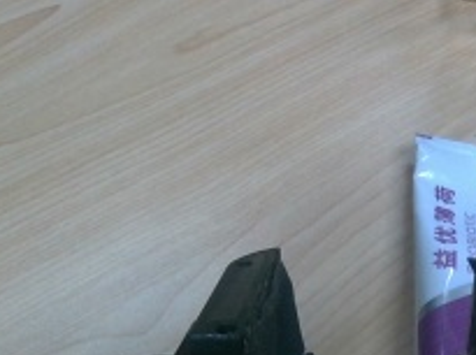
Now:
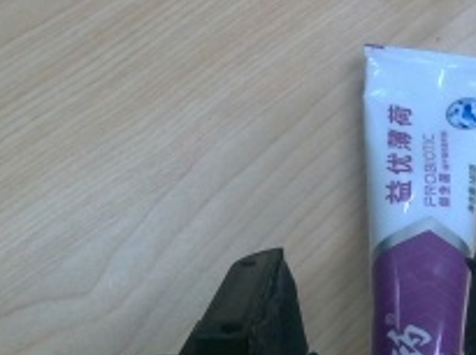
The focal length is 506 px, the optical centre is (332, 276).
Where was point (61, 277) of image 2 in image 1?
[122, 316]
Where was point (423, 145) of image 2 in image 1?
[465, 221]
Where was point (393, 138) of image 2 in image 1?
[439, 213]
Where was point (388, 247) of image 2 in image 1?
[434, 307]
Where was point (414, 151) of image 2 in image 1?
[457, 226]
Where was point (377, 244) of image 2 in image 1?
[423, 304]
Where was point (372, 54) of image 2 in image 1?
[422, 142]
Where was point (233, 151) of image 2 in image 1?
[291, 215]
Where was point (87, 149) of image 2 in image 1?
[159, 203]
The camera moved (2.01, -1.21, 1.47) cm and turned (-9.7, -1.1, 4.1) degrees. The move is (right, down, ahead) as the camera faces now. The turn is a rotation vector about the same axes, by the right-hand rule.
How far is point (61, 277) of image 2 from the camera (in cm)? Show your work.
In image 1: (122, 316)
Lens distortion: small
Corrected for the turn = (122, 316) rotated by (9.7, 1.1, -4.1) degrees = (134, 245)
Shift in x = 134 - 61 = 73 px
Pixels from centre = 134 - 332 = -198 px
Depth = (focal length · move right - pixels from centre · move ahead) / shift = (506 · 2.01 - (-198) · 1.47) / 73 = (1017.06 - (-291.06)) / 73 = 1308.12 / 73 = 17.9 cm
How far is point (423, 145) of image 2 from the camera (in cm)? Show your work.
In image 1: (465, 221)
Lens distortion: small
Corrected for the turn = (465, 221) rotated by (9.7, 1.1, -4.1) degrees = (473, 121)
Shift in x = 473 - 423 = 50 px
Pixels from centre = 473 - 332 = 141 px
Depth = (focal length · move right - pixels from centre · move ahead) / shift = (506 · 2.01 - 141 · 1.47) / 50 = (1017.06 - 207.27) / 50 = 809.79 / 50 = 16.2 cm
